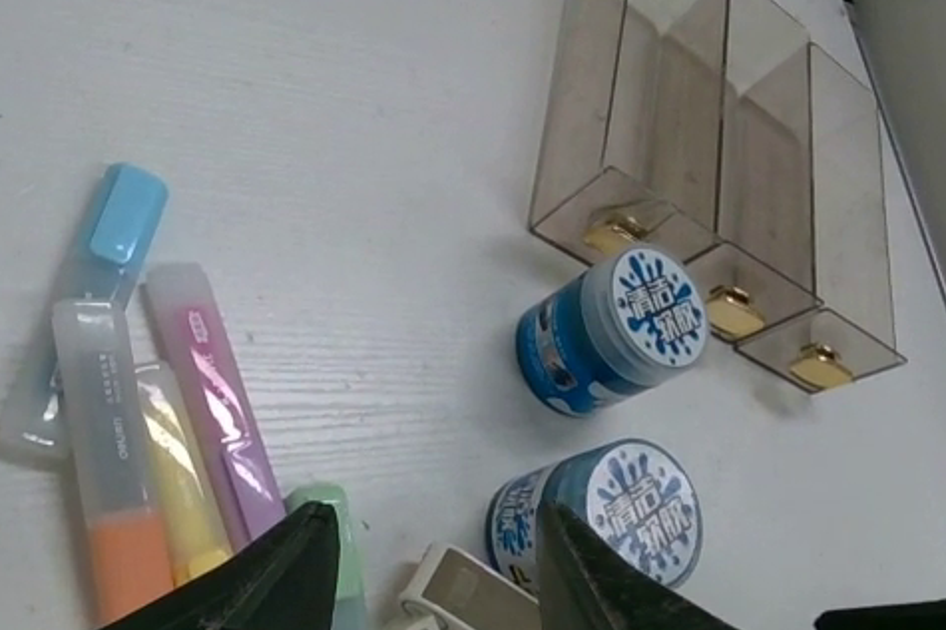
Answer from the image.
Query: To set a sponge in the same half of the image as the round blue-and-white jar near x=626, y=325, should the robot put it in the left or right half?
Result: right
Query: Which border of the image, right or left, is nearer to the round blue-and-white jar?
Result: right
